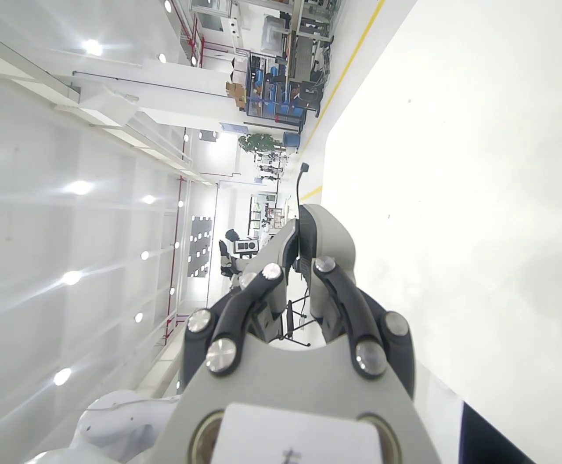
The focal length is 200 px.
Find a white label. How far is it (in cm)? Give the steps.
Position in the image: (252, 434)
Edges: (219, 433), (377, 433)
Apparent size = 377 − 219 = 158 px
Physical size ≈ 3.6 cm
Distance from the camera = focal length × physical size / apparent size = 200 × 3.6 / 158 = 4.6 cm
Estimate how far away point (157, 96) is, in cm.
391.3
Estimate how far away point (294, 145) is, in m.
5.20
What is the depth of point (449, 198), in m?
0.25
